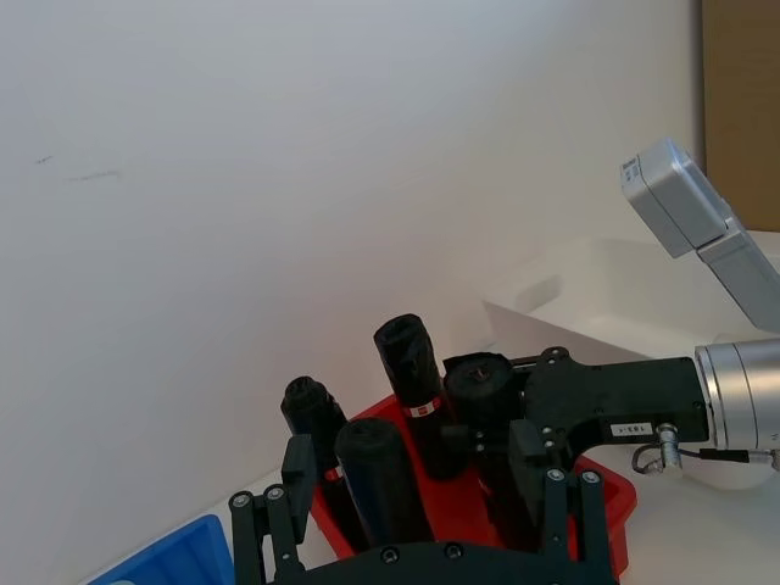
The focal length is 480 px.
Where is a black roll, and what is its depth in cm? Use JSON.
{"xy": [372, 453], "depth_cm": 27.3}
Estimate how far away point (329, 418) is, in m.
0.360
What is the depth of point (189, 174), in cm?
44.9
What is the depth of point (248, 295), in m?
0.494
